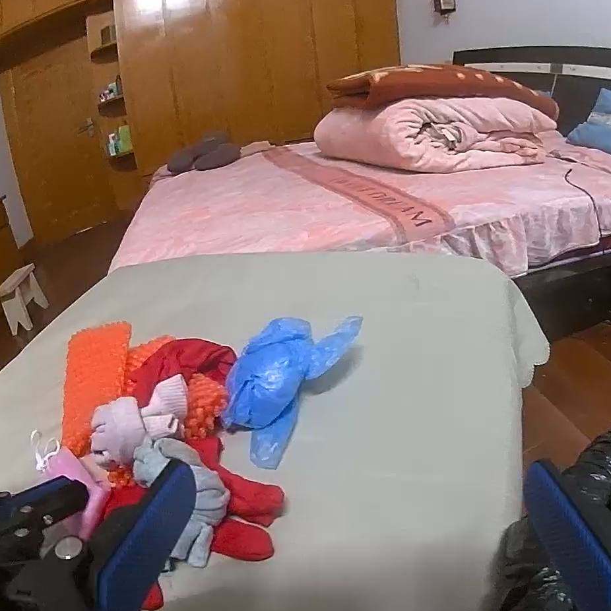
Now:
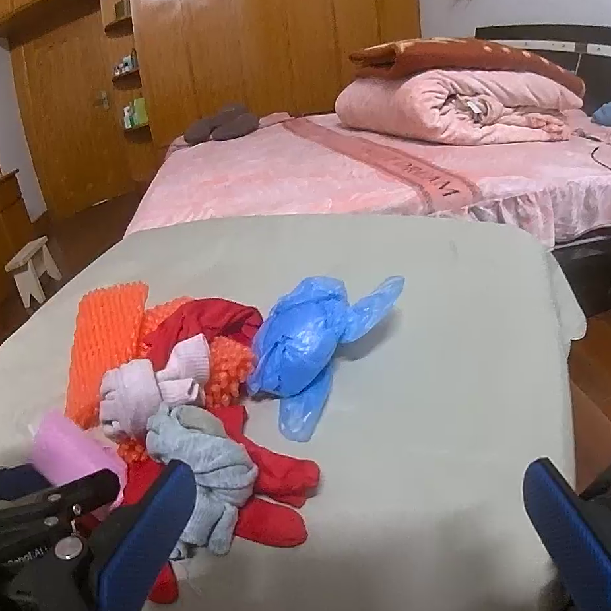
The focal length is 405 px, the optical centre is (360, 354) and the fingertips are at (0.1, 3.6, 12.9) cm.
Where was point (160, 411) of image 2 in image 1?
[145, 443]
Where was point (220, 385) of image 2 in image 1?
[197, 419]
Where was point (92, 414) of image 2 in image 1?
[84, 444]
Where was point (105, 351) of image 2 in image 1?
[94, 386]
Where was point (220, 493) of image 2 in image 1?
[197, 513]
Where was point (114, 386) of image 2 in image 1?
[104, 421]
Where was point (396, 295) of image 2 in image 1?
[355, 334]
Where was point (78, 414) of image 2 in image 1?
[72, 444]
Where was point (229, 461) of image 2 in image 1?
[204, 486]
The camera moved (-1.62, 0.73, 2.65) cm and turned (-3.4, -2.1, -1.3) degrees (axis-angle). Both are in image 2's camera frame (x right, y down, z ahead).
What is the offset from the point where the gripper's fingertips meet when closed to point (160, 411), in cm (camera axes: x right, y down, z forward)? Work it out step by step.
Same point in image 1: (145, 443)
Lens distortion: too large to triangulate
Depth by eye ≈ 17.1 cm
Right of the camera ≈ -9.3 cm
Down from the camera ≈ 2.7 cm
From the fingertips = (right, down, depth) - fingertips = (-9.3, 2.7, 17.1) - (0.1, 3.6, 12.9) = (-9.4, -0.9, 4.2) cm
Between the fingers? no
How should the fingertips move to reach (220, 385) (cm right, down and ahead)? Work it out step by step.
Same point in image 1: (197, 419)
Lens distortion: small
Corrected for the turn = (197, 419) rotated by (3.4, 2.1, 1.3) degrees = (214, 390)
Disparity in x = 214 - 220 = -6 px, too small to triangulate
Depth by eye ≈ 21.8 cm
Right of the camera ≈ -7.9 cm
Down from the camera ≈ 1.8 cm
From the fingertips = (right, down, depth) - fingertips = (-7.9, 1.8, 21.8) - (0.1, 3.6, 12.9) = (-8.0, -1.8, 8.9) cm
Between the fingers? no
